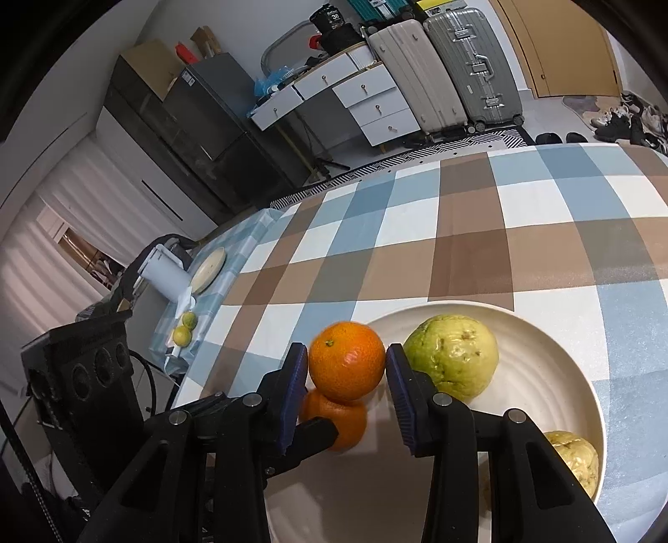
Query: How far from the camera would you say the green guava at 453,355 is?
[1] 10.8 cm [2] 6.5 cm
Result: 1
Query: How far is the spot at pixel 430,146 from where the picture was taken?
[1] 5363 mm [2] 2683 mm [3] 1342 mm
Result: 3
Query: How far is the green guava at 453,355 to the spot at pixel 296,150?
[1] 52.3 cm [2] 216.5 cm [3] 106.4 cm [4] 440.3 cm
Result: 2
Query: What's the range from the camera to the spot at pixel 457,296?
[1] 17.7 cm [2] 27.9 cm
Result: 1
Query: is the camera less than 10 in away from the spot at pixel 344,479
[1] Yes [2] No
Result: 1
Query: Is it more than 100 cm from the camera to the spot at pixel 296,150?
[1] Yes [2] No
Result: 1
